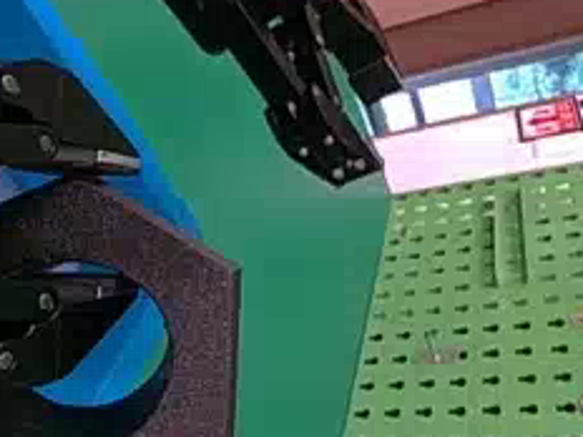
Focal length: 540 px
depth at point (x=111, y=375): 33 centimetres
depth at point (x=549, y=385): 74 centimetres
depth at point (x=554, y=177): 108 centimetres
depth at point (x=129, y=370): 34 centimetres
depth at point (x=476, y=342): 85 centimetres
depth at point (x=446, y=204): 116 centimetres
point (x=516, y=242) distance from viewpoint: 98 centimetres
